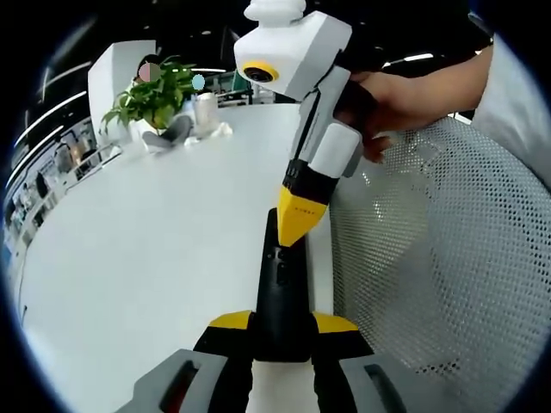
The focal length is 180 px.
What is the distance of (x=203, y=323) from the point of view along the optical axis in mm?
115

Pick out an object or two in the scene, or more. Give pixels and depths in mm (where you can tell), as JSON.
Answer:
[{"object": "green plant", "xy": [151, 99]}, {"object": "white cup", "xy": [205, 112], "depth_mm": 446}, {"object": "black remote control", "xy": [281, 297], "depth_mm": 122}]

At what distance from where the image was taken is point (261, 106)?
1.077 meters

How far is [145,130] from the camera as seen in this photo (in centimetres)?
42.6

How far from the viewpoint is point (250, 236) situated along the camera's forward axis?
0.185 metres

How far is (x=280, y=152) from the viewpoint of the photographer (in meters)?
0.355

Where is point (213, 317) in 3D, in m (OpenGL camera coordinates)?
(-0.055, -0.075, -0.119)

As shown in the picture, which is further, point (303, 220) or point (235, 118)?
point (235, 118)

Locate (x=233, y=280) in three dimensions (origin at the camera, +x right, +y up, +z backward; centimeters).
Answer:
(-4.4, -5.0, -14.7)

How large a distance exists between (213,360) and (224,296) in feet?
0.279

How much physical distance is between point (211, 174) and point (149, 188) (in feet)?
0.433

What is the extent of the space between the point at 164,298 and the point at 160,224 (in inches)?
4.30

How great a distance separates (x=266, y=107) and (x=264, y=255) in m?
1.177

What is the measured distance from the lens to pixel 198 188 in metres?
0.259

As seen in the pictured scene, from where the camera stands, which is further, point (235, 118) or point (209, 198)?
point (235, 118)

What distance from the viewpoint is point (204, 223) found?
0.199m

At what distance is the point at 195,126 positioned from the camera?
48.7 centimetres

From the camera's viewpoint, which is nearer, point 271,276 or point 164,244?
point 271,276
